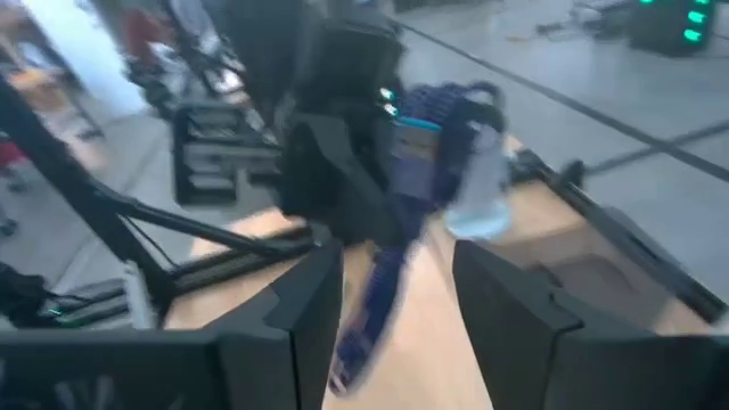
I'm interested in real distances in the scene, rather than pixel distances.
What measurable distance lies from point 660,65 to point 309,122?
352.8 cm

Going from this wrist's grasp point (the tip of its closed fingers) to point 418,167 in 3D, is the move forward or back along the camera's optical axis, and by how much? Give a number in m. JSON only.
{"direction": "forward", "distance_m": 0.052}

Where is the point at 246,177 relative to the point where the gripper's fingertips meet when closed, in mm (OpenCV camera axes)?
(-76, -34, 99)

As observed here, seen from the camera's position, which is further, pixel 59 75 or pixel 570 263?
pixel 59 75

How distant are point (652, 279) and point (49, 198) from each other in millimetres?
4959

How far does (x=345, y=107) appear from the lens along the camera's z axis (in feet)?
0.730

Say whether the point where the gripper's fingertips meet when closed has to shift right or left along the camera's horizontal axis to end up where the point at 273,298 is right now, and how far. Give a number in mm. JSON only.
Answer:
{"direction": "left", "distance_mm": 28}

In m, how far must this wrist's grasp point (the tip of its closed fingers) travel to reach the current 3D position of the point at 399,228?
0.054

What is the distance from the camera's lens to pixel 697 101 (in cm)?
222.2

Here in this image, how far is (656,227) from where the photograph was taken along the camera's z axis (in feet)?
5.103

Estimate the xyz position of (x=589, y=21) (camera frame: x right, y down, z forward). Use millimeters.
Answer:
(2290, -1848, 3676)

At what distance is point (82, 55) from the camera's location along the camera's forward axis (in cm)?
440.0

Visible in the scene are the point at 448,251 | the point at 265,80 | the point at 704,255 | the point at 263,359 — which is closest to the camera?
the point at 263,359

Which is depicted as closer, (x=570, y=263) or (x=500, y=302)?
(x=500, y=302)

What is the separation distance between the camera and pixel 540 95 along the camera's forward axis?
2866 millimetres

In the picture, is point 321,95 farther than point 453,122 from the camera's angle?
Yes

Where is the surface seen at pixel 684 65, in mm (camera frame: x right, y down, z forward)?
(2317, -1001, 2630)

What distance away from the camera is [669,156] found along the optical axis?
6.242ft

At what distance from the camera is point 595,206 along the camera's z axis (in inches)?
21.74

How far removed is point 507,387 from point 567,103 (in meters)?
3.061

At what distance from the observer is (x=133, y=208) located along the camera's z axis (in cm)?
57.7

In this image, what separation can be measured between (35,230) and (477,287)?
4364 millimetres

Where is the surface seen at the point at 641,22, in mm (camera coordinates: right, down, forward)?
(2279, -1486, 2974)

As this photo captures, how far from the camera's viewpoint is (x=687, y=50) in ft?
8.918

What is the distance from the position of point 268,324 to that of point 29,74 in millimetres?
5927

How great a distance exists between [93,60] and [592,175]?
17.676 ft

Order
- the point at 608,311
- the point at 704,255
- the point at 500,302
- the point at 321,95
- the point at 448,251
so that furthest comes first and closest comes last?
the point at 704,255, the point at 448,251, the point at 608,311, the point at 321,95, the point at 500,302
